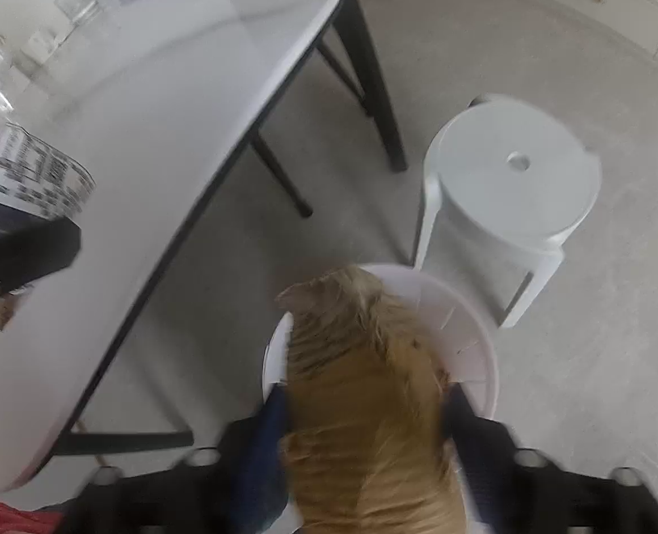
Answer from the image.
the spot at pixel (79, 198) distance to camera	5 inches
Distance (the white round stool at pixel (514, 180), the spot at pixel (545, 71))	39 inches
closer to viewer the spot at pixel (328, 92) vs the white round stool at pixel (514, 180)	the white round stool at pixel (514, 180)
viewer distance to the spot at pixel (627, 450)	23 inches
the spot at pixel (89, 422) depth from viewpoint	43 inches
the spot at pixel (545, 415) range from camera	27 inches
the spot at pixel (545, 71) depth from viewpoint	40 inches
